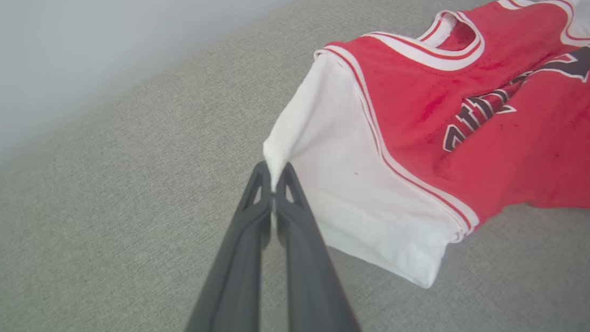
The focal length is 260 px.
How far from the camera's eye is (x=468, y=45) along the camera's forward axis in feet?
0.820

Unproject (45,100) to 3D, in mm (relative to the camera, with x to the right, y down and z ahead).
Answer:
(-422, -110, 405)

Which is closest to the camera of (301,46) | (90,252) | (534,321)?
(534,321)

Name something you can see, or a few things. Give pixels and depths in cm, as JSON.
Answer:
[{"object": "pale wall", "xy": [50, 34], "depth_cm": 34.4}, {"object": "garment", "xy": [478, 110], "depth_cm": 22.1}]

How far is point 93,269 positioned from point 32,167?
6.59 inches

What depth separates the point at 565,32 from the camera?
0.240 m

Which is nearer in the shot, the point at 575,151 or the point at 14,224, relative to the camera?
the point at 575,151

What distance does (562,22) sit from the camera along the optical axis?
0.242m

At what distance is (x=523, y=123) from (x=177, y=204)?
0.284 m

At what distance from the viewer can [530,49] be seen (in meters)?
0.242

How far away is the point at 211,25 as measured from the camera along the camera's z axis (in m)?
0.478

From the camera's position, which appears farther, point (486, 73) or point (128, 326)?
point (486, 73)

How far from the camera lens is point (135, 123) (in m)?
0.285

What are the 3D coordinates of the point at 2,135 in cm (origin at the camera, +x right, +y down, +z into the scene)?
(-50.0, -5.1, 40.3)

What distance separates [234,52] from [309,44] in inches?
3.74

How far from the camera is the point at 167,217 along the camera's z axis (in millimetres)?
229

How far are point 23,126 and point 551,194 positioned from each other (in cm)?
71.4

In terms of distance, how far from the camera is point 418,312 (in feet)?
0.635
